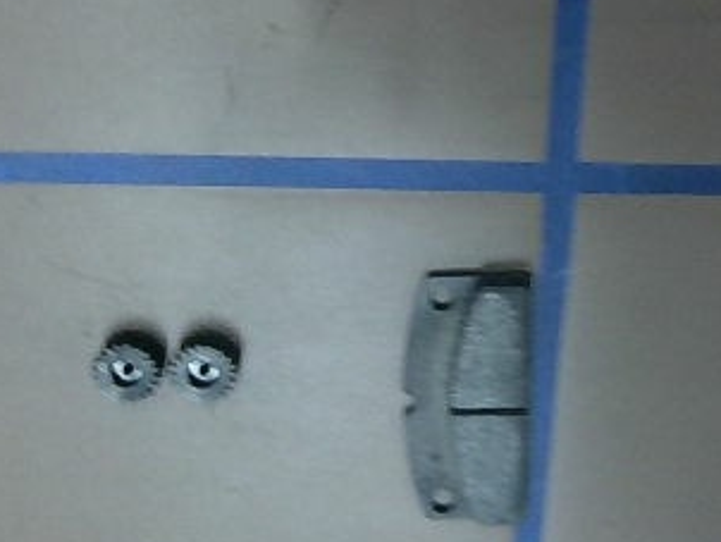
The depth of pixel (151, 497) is 0.384 metres.
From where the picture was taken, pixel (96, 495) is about 0.384 metres away.
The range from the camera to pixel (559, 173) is 0.334 metres.
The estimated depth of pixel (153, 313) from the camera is 0.358 metres.
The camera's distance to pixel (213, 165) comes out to 0.338 metres.
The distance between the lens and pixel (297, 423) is 0.371 metres.
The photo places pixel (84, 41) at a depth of 0.325 metres.
